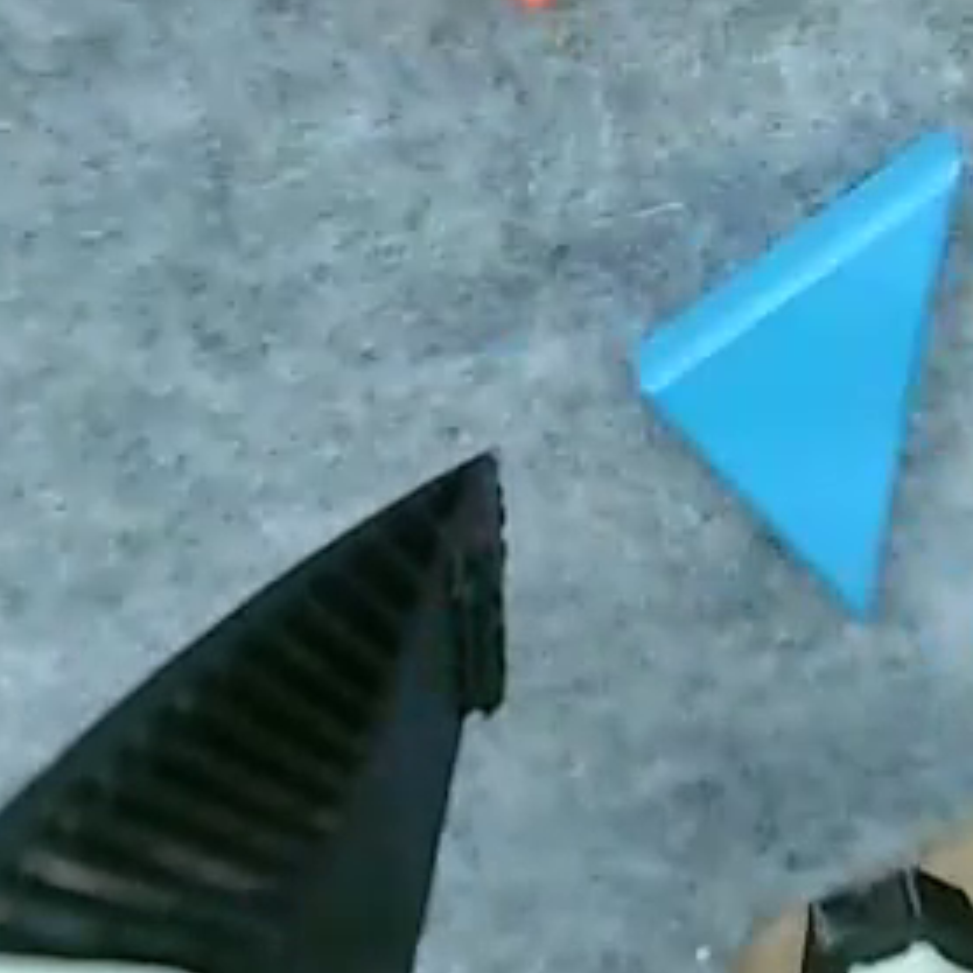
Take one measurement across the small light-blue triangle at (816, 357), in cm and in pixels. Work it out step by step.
Real size ≈ 2.4 cm
Edges: (654, 325), (918, 378)
Size in the image = √((918 - 654)² + (378 - 325)²) = 269 px
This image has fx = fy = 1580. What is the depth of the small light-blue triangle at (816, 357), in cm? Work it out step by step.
Distance = focal length · real size / size in the image = 1580 · 2.4 / 269 = 14.1 cm
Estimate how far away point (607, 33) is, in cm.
13.6
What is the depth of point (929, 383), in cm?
15.0
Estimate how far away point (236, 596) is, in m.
0.162
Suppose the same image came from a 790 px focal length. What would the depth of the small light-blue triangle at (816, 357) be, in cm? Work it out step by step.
Distance = focal length · real size / size in the image = 790 · 2.4 / 269 = 7.0 cm
